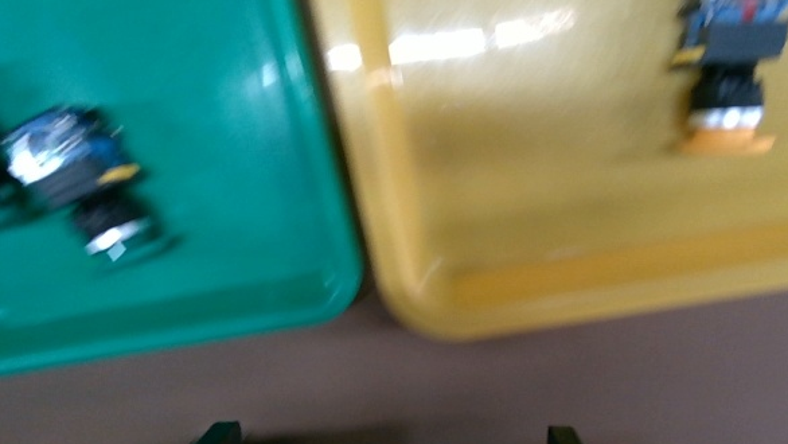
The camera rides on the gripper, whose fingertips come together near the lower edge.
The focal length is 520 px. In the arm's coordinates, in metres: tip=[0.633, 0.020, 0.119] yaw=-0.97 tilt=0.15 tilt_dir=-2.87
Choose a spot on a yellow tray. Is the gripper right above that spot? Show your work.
Yellow tray: pixel (508, 98)
Going straight down, the gripper lands at: (419, 319)
Error right in the picture ≈ 0.043 m
Error up in the picture ≈ 0.105 m
Picture right, in the arm's axes = (cos(yaw), sin(yaw)) = (cos(-0.97), sin(-0.97)) = (0.565, -0.825)
Picture up, in the arm's axes = (-sin(yaw), cos(yaw)) = (0.825, 0.565)
Move = error right × picture right + error up × picture up = 0.043 × (0.565, -0.825) + 0.105 × (0.825, 0.565) = (0.111, 0.024) m
Target = tip + move = (0.633, 0.020) + (0.111, 0.024) = (0.744, 0.044) m
Distance to move = √(0.111² + 0.024²) = 0.114 m
Lined up (within 0.02 m)? 0.114 ≥ 0.02, so no
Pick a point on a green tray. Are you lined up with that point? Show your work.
Green tray: pixel (166, 26)
Going straight down, the gripper lands at: (419, 319)
Error right in the picture ≈ -0.121 m
Error up in the picture ≈ 0.141 m
Picture right, in the arm's axes = (cos(yaw), sin(yaw)) = (cos(-0.97), sin(-0.97)) = (0.565, -0.825)
Picture up, in the arm's axes = (-sin(yaw), cos(yaw)) = (0.825, 0.565)
Move = error right × picture right + error up × picture up = -0.121 × (0.565, -0.825) + 0.141 × (0.825, 0.565) = (0.048, 0.179) m
Target = tip + move = (0.633, 0.020) + (0.048, 0.179) = (0.681, 0.199) m
Distance to move = √(0.048² + 0.179²) = 0.185 m
Lined up (within 0.02 m)? 0.185 ≥ 0.02, so no
